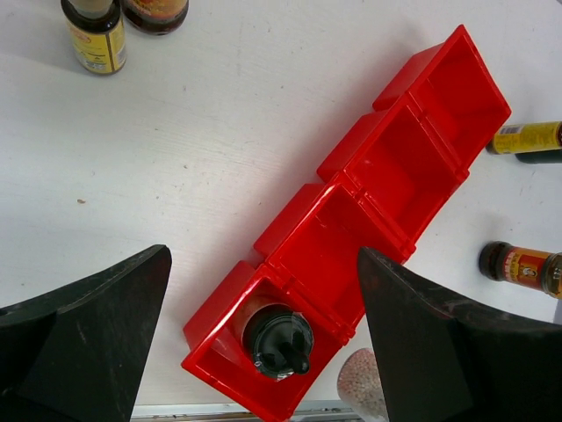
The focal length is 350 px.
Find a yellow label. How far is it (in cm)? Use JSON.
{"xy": [100, 52], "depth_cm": 26.8}
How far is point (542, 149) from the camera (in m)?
0.484
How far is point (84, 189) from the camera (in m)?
0.332
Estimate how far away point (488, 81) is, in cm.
42.8
